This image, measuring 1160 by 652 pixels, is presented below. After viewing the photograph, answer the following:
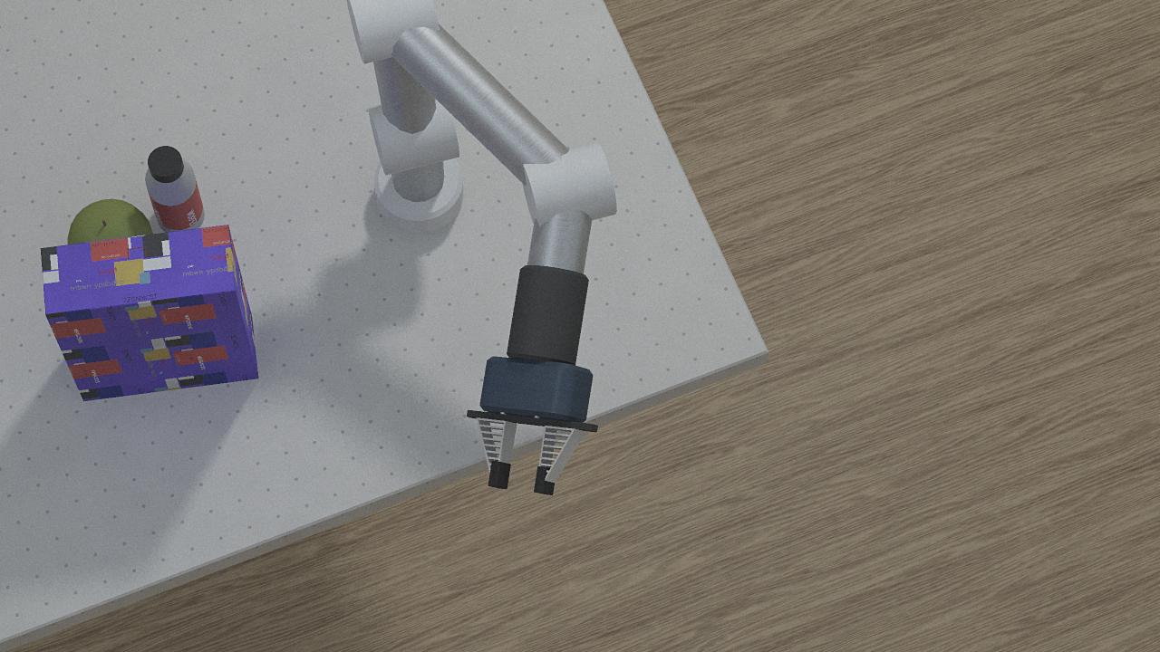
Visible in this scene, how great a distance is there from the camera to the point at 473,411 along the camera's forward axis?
2.204 m

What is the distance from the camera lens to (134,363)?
89.80 inches

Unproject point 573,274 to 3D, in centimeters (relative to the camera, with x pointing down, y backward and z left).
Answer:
(-4.2, -216.3, 0.6)

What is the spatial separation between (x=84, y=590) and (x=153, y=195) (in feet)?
1.153

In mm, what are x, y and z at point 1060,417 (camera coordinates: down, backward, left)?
(116, -3368, -611)

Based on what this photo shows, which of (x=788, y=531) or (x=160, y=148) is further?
(x=788, y=531)

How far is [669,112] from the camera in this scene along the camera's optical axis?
11.571 feet

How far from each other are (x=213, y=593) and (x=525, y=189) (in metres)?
1.213

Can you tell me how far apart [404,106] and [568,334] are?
0.257 meters

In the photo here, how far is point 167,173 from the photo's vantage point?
7.569 ft

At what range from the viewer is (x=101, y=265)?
7.148 feet

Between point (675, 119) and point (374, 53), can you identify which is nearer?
point (374, 53)

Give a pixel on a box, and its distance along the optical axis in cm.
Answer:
[150,312], 218.8 cm

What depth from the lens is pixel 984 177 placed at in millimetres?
3497

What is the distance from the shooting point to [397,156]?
2281mm

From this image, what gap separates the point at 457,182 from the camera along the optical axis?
2.393 meters

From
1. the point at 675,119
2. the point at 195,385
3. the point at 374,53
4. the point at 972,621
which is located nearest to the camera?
the point at 374,53

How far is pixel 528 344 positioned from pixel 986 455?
52.09 inches
